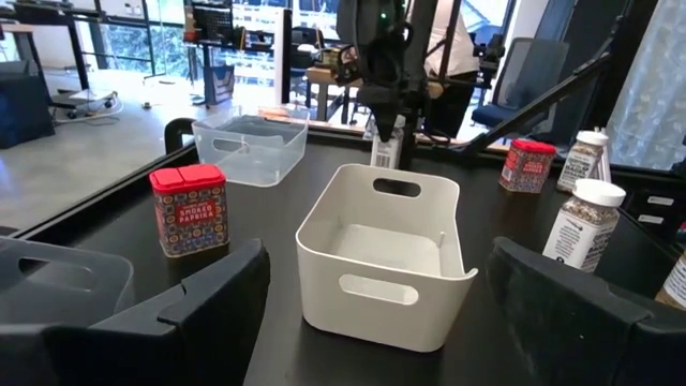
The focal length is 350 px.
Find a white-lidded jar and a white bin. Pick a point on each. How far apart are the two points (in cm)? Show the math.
White-lidded jar: at (586, 220), depth ≈ 36.8 cm
White bin: at (401, 261), depth ≈ 42.1 cm
Gap in the image plane ≈ 19.8 cm
Depth gap = 42.1 − 36.8 = 5.3 cm
Total distance = √(gap in the image plane² + depth gap²) = √(19.8² + 5.3²) = 20.5 cm
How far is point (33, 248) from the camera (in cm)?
25.5
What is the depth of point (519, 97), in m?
2.334
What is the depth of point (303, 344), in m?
0.308
